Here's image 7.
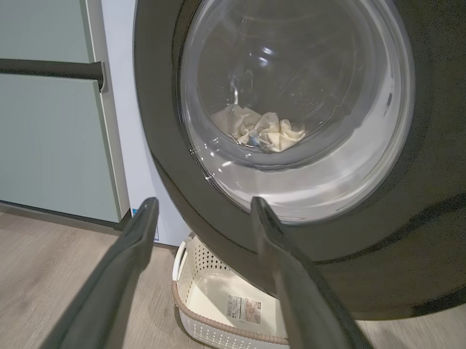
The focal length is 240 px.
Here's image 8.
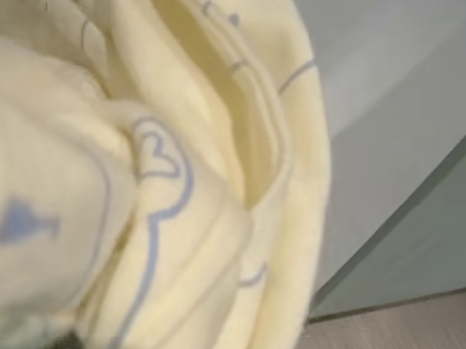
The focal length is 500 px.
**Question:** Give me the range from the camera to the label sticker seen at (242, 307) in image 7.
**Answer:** 56.7 centimetres.

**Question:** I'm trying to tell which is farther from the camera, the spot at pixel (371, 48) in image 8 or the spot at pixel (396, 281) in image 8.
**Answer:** The spot at pixel (396, 281) in image 8.

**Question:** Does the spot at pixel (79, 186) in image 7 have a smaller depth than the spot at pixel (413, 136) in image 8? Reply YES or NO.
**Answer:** NO.

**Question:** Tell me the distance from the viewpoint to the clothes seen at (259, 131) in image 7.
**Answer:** 54.9 centimetres.

